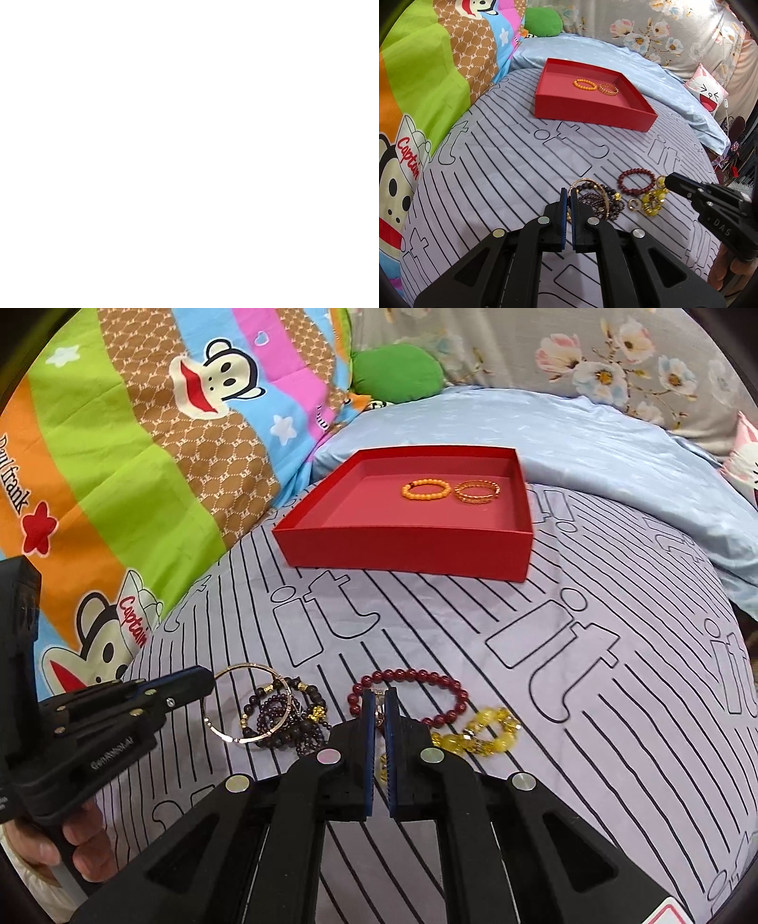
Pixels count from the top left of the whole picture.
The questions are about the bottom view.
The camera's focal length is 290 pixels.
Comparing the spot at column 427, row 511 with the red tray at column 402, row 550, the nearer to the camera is the red tray at column 402, row 550.
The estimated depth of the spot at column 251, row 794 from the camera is 0.061 meters.
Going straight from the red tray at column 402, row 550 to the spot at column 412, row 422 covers 0.487 meters.
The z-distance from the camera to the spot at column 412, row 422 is 0.530 meters.
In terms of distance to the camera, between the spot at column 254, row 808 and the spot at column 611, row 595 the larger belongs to the spot at column 611, row 595.
